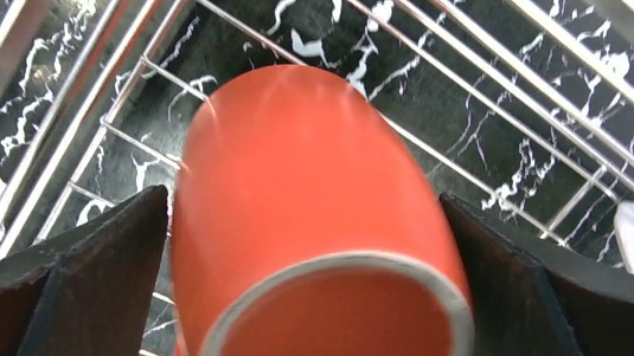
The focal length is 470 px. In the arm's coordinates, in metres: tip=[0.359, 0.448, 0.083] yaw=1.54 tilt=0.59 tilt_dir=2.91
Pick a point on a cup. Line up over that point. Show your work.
Cup: at (308, 240)
Going straight down, the gripper lands at: (296, 200)
Error right in the picture ≈ -0.005 m (as if seen from straight overhead; perspective puts the point's pixel right of the landing spot)
Error up in the picture ≈ 0.018 m (as if seen from straight overhead; perspective puts the point's pixel below the landing spot)
Picture right, in the arm's axes = (cos(yaw), sin(yaw)) = (cos(1.54), sin(1.54)) = (0.031, 1.000)
Picture up, in the arm's axes = (-sin(yaw), cos(yaw)) = (-1.000, 0.031)
Move = error right × picture right + error up × picture up = -0.005 × (0.031, 1.000) + 0.018 × (-1.000, 0.031) = (-0.018, -0.004) m
Target = tip + move = (0.359, 0.448) + (-0.018, -0.004) = (0.341, 0.444) m
Distance to move = √((-0.018)² + (-0.004)²) = 0.018 m
Lined up before moving (within 0.02 m)? 0.018 < 0.02, so yes
